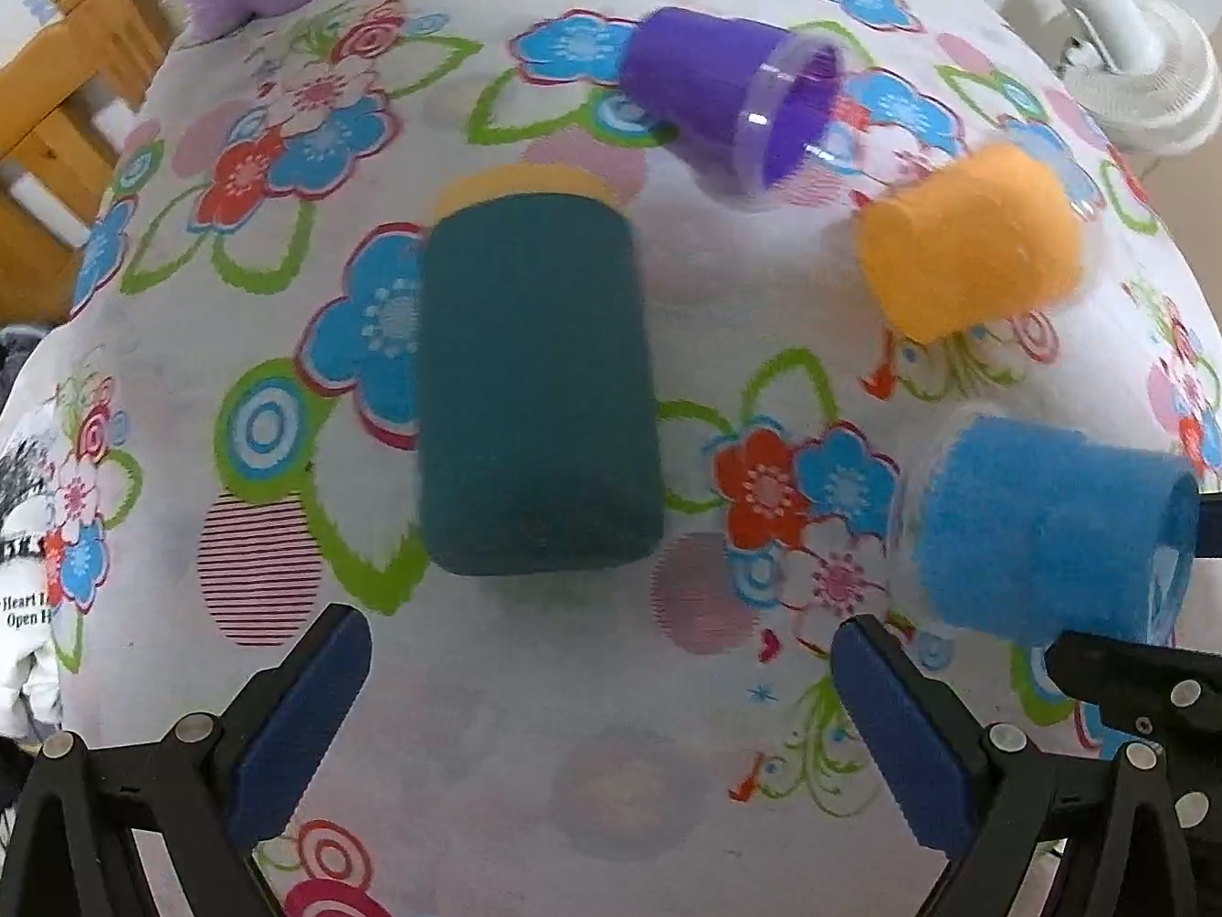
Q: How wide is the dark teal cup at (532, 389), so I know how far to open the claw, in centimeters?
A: 6.4cm
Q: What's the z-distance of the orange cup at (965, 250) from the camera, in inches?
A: 5.8in
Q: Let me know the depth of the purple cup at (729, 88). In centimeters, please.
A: 16.1cm
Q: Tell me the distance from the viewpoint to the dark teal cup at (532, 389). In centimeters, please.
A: 13.3cm
